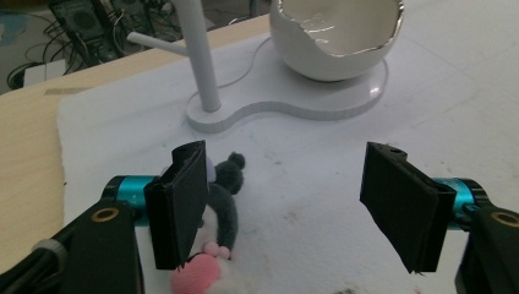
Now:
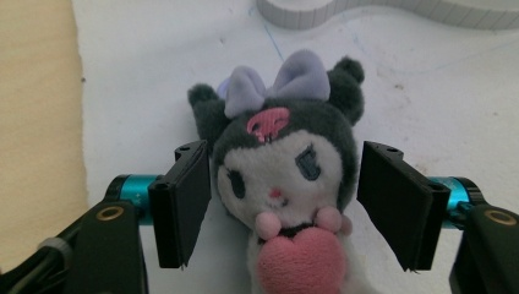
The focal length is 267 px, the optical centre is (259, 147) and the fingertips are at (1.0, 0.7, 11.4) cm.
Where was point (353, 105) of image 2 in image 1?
[232, 182]
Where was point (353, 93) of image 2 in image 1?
[233, 175]
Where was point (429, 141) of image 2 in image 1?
[297, 196]
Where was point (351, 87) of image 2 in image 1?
[233, 171]
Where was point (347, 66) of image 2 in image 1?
[233, 158]
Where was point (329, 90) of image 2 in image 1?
[215, 175]
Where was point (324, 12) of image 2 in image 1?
[229, 121]
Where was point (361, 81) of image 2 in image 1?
[243, 166]
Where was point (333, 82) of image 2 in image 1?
[222, 169]
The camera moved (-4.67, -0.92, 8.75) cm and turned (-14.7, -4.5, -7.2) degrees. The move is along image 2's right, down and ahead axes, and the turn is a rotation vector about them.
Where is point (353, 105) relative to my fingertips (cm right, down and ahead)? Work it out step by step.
In image 1: (232, 182)
Lens distortion: small
Without the rotation = (232, 182) rotated by (14.7, 4.5, 7.2) degrees = (253, 111)
Parallax in x = 253 - 353 = -100 px
Pixels from centre = 253 - 259 = -6 px
Depth = (focal length * move right - pixels from centre * move ahead) / parallax = (267 * (-4.67) - (-6) * 8.75) / (-100) = (-1246.89 - (-52.5)) / (-100) = -1194.39 / (-100) = 11.9 cm
Right of the camera = (x - centre x) * depth / focal length = (353 - 259) * 11.9 / 267 = 4.2 cm
Down from the camera = (y - centre y) * depth / focal length = (105 - 147) * 11.9 / 267 = -1.9 cm
Offset = (right, down, depth) - fingertips = (4.2, -1.9, 11.9) - (1.0, 0.7, 11.4) = (3.2, -2.6, 0.5) cm
Between the fingers? no
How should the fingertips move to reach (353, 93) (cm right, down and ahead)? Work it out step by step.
In image 1: (233, 175)
Lens distortion: small
Without the rotation = (233, 175) rotated by (14.7, 4.5, 7.2) degrees = (255, 104)
Parallax in x = 255 - 353 = -98 px
Pixels from centre = 255 - 259 = -4 px
Depth = (focal length * move right - pixels from centre * move ahead) / parallax = (267 * (-4.67) - (-4) * 8.75) / (-98) = (-1246.89 - (-35)) / (-98) = -1211.89 / (-98) = 12.4 cm
Right of the camera = (x - centre x) * depth / focal length = (353 - 259) * 12.4 / 267 = 4.4 cm
Down from the camera = (y - centre y) * depth / focal length = (93 - 147) * 12.4 / 267 = -2.5 cm
Offset = (right, down, depth) - fingertips = (4.4, -2.5, 12.4) - (1.0, 0.7, 11.4) = (3.4, -3.2, 1.0) cm
Between the fingers? no
